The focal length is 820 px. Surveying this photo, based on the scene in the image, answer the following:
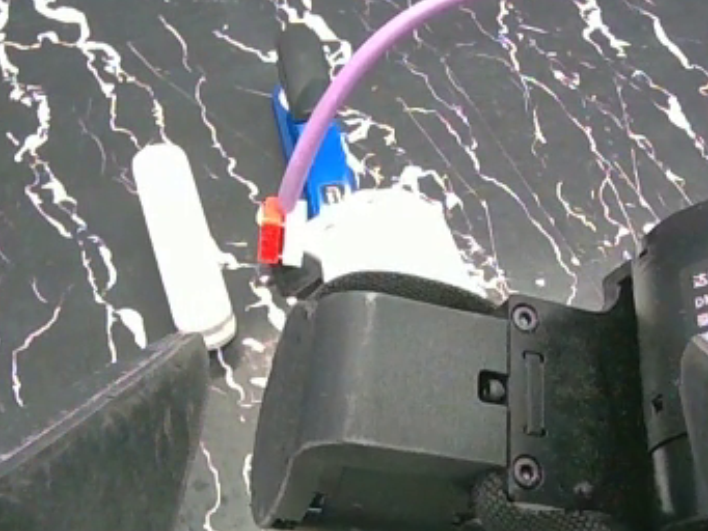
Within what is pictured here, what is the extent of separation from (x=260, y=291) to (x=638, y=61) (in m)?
0.312

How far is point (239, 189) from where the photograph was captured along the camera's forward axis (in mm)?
496

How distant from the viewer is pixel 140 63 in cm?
54.1

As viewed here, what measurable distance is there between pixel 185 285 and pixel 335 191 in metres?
0.093

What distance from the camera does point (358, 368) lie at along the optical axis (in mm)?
177

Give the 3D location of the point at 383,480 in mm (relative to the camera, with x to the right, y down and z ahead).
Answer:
(7, 49, 186)

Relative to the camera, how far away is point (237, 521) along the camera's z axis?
1.326 feet

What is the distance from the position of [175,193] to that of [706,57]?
383mm

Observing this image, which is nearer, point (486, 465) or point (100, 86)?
point (486, 465)

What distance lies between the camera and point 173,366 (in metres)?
0.137

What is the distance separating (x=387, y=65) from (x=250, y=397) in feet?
0.799

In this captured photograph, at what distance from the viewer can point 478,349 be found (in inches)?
7.42

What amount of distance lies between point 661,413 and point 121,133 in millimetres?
418

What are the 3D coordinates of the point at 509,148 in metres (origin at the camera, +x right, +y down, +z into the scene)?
(0.101, -0.075, 0.515)

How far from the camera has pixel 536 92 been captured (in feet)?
1.765

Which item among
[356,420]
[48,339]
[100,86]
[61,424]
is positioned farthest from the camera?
[100,86]

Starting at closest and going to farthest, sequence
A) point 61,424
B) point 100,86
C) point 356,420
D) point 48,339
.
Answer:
point 61,424, point 356,420, point 48,339, point 100,86

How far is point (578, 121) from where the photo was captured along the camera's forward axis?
527 millimetres

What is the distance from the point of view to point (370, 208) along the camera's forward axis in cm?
30.8

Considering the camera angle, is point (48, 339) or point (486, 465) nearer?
point (486, 465)

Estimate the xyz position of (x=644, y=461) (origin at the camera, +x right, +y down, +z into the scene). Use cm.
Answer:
(7.0, 4.8, 19.1)

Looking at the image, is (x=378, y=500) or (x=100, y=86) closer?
(x=378, y=500)

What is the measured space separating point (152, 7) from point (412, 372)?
0.457 metres
